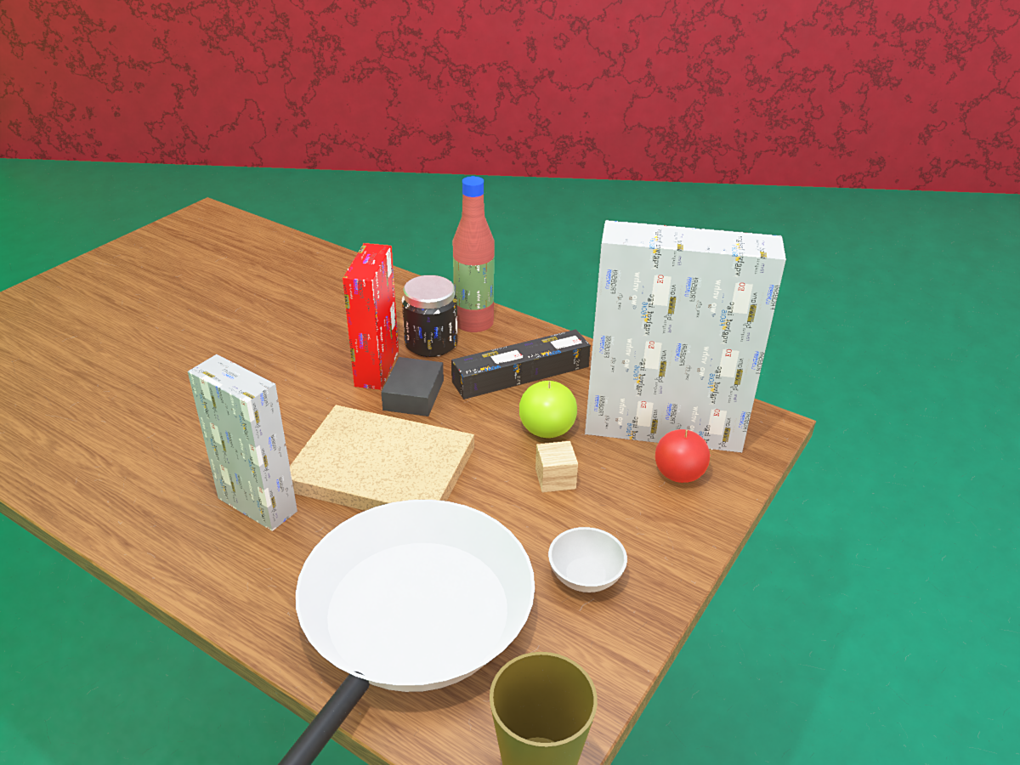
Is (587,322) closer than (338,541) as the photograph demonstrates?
No

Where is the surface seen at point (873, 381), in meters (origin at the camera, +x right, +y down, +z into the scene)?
(1.072, -0.004, 2.671)

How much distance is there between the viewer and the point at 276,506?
1.022 meters

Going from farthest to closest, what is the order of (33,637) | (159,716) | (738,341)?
(33,637) → (159,716) → (738,341)

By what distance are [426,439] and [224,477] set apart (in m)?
0.244

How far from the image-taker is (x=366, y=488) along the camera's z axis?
1058mm

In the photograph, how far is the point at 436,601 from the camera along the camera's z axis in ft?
3.120

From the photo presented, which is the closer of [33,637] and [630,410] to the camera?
[630,410]

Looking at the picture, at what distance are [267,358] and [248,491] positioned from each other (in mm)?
332

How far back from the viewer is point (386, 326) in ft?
4.058

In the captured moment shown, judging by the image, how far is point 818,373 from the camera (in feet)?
8.848

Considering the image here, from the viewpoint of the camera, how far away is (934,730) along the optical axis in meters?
1.757

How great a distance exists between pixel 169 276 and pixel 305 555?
686 mm

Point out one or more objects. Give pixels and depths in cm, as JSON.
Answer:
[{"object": "jar", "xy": [429, 315], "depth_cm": 126.3}]

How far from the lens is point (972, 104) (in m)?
3.521

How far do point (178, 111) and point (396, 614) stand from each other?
3.299 meters

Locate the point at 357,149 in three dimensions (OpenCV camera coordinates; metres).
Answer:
(-0.631, -0.966, 3.747)

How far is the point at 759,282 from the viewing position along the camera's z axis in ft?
3.311
